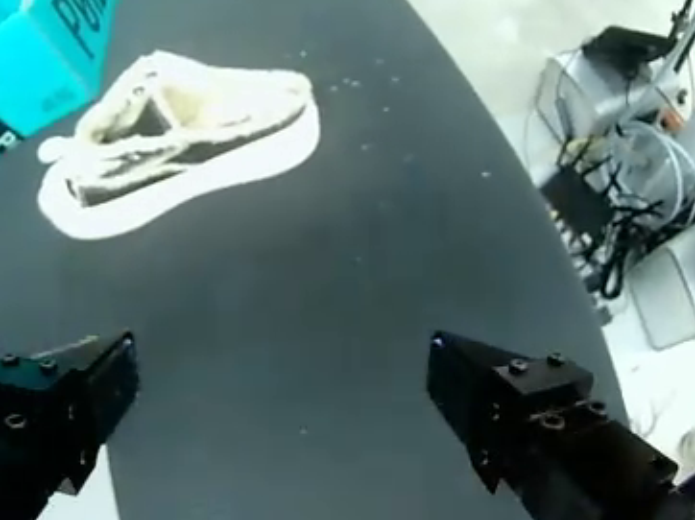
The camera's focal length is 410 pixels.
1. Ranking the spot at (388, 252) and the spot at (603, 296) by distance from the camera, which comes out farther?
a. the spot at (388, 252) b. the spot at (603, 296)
b.
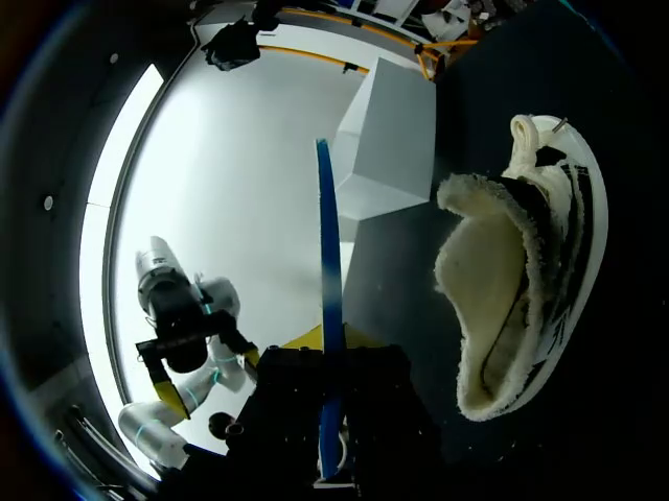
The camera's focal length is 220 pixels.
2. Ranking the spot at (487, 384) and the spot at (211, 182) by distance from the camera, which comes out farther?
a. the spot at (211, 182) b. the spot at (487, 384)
a.
